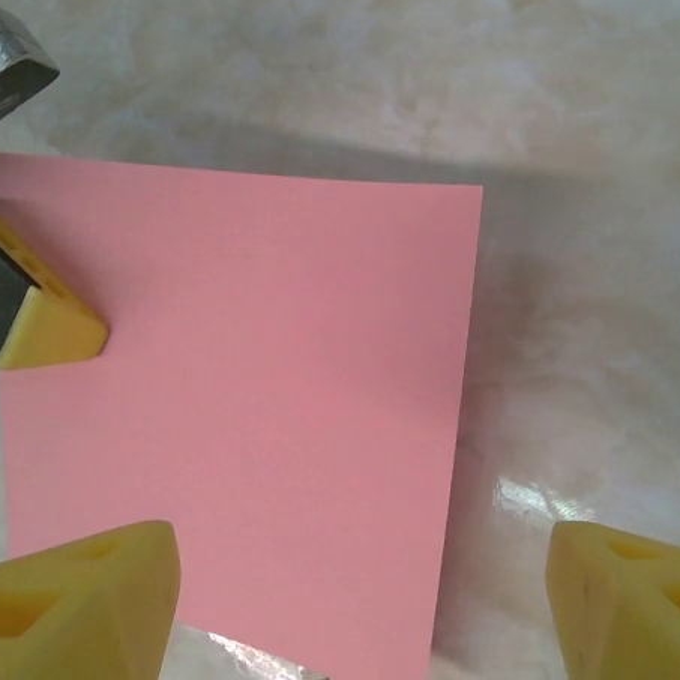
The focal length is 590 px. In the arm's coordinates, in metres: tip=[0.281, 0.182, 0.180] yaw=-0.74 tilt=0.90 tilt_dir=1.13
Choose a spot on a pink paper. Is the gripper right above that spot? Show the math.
Pink paper: at (267, 403)
Going straight down, the gripper lands at: (507, 562)
Offset right in the image ≈ -0.070 m
Offset up in the image ≈ 0.053 m
Image right, in the arm's axes = (cos(yaw), sin(yaw)) = (cos(-0.74), sin(-0.74)) = (0.738, -0.674)
Image up, in the arm's axes = (-sin(yaw), cos(yaw)) = (0.674, 0.738)
Move = offset right · image right + offset up · image up = -0.070 · (0.738, -0.674) + 0.053 · (0.674, 0.738) = (-0.016, 0.086) m
Goal = tip + move = (0.281, 0.182) + (-0.016, 0.086) = (0.265, 0.268) m
Length of the move = √((-0.016)² + 0.086²) = 0.087 m
Lined up (within 0.02 m)? 0.087 ≥ 0.02, so no
